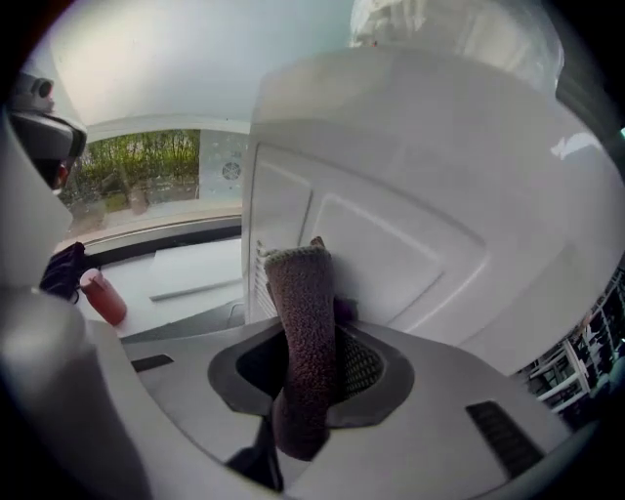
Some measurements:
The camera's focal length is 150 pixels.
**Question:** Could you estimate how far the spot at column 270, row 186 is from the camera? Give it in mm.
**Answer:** around 119 mm

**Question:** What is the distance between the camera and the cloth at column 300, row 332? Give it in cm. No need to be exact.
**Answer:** around 7 cm

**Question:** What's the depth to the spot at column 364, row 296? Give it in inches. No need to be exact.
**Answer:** around 3 in

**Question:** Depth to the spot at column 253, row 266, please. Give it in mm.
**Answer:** around 186 mm

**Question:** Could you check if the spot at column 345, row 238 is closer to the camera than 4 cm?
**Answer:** no

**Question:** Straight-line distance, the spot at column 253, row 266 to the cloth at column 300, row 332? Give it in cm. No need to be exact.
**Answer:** around 14 cm

